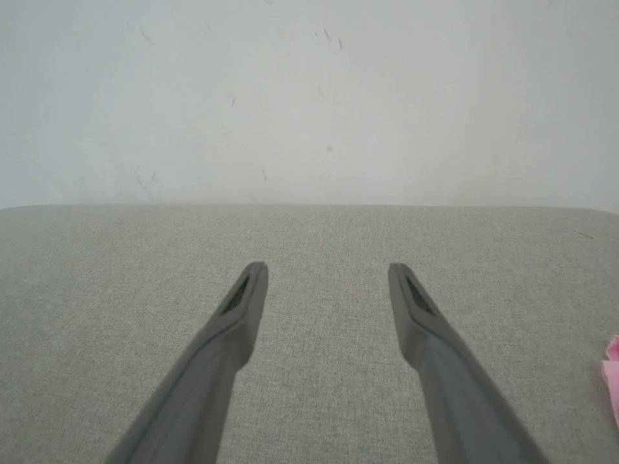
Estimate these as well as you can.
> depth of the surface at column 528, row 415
Looks like 182 mm.
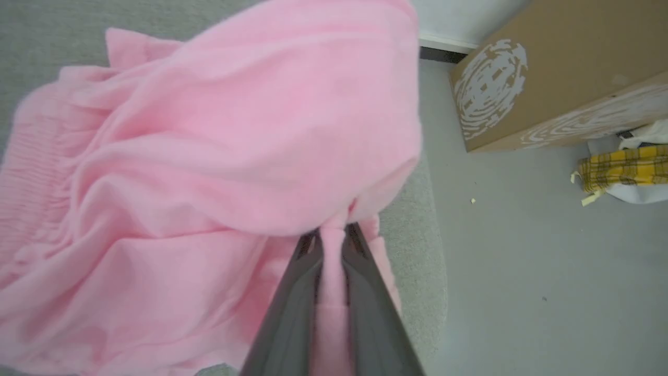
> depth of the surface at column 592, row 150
Looks like 821 mm.
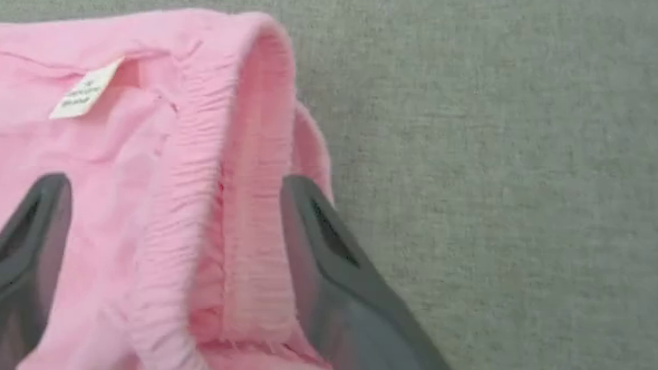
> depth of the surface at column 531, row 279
Looks like 185 mm.
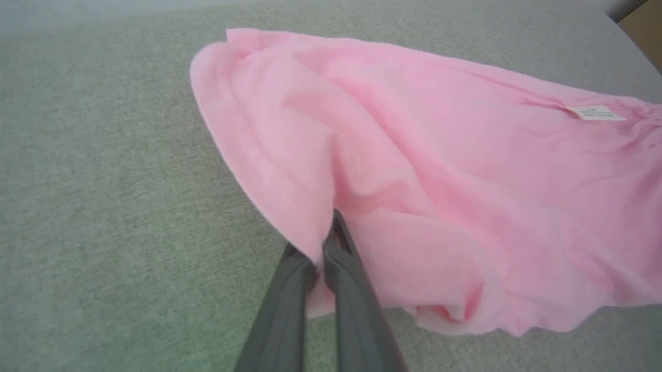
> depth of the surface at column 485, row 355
Looks like 131 mm.
